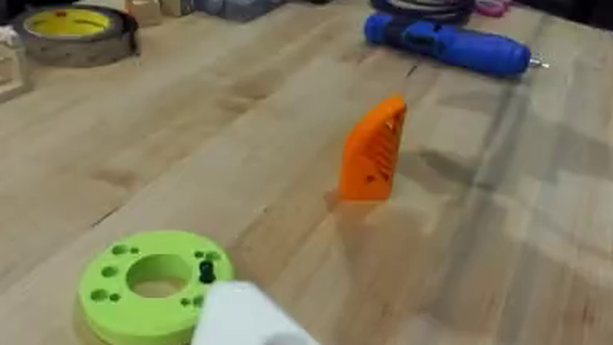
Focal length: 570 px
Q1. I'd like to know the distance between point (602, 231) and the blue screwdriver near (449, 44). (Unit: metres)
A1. 0.311 metres

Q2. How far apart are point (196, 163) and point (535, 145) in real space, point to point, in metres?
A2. ~0.328 metres

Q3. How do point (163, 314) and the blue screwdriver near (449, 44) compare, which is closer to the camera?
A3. Point (163, 314) is closer.

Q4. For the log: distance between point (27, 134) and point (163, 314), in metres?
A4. Estimated: 0.258 metres.

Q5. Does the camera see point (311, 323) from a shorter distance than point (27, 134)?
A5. yes

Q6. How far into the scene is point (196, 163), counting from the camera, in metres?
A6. It's roughly 0.486 metres from the lens.

